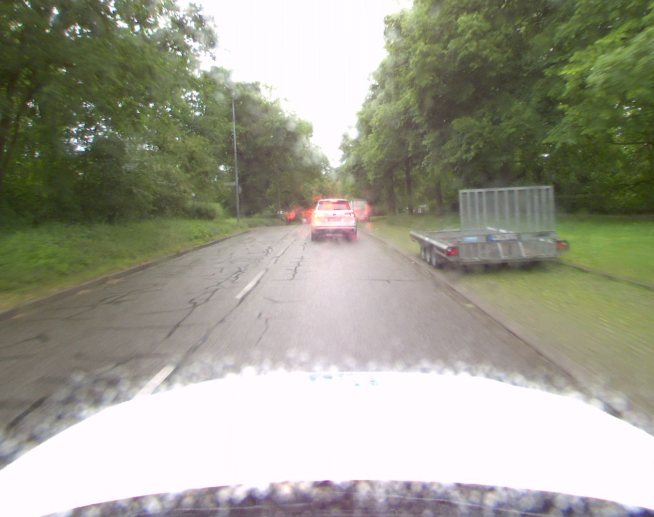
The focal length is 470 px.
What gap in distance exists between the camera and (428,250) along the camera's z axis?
1097 centimetres

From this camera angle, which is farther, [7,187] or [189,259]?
[7,187]

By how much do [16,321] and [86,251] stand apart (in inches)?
184

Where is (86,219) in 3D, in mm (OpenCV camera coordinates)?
(-8874, -1489, 17554)

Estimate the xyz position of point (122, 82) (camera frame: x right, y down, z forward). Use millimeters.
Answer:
(-4525, -3853, 10090)

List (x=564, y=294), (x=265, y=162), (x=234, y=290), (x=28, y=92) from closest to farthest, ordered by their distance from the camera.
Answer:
1. (x=564, y=294)
2. (x=234, y=290)
3. (x=28, y=92)
4. (x=265, y=162)

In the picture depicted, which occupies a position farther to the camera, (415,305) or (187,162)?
(187,162)

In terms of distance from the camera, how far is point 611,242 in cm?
1098

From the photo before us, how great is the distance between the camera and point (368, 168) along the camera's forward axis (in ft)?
90.8

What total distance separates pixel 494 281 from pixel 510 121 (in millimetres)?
12347

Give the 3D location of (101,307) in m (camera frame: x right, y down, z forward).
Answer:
(-3.63, 0.74, 7.84)

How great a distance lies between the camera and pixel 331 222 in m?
17.8

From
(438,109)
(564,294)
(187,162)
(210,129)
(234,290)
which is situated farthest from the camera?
(210,129)

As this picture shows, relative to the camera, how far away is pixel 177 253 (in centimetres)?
1543

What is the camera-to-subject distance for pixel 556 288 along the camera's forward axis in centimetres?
725

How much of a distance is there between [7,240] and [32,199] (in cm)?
494

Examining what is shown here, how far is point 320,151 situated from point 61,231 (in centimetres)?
4195

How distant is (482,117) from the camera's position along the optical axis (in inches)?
751

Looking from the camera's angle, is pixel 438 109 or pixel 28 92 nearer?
pixel 28 92

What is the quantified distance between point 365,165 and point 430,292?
21.0 m

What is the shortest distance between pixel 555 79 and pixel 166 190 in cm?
1752

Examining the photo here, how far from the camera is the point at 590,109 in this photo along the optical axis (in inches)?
592

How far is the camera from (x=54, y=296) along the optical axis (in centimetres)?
865
